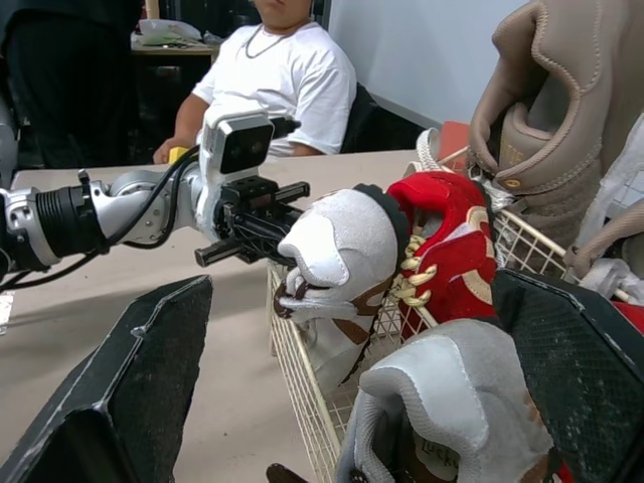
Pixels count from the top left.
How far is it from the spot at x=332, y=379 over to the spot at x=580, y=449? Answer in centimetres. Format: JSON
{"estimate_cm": 20.0}
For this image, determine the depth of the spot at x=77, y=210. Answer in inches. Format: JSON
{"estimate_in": 12.1}
